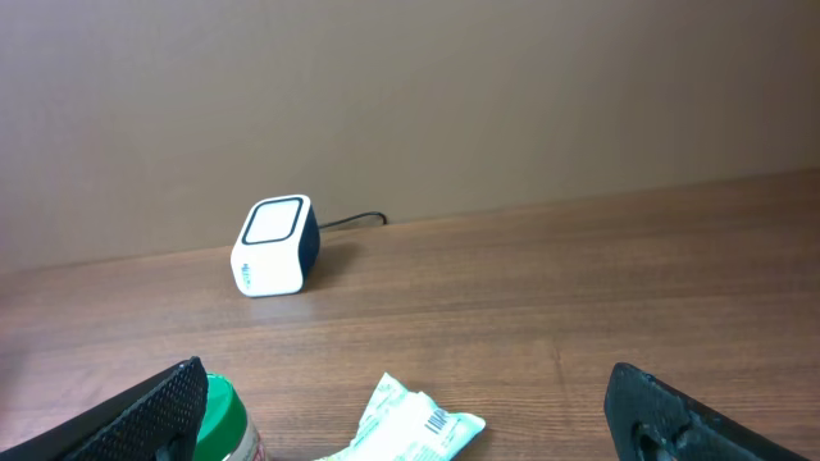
> Counting pixel columns from the left edge, does the white crinkled packet at (408, 430) sit in a higher-numbered column than the jar at (228, 442)?
yes
> Would a block dropped immediately to the image-right of the white crinkled packet at (408, 430) crowd the space between the white crinkled packet at (408, 430) and the jar at (228, 442)?
no
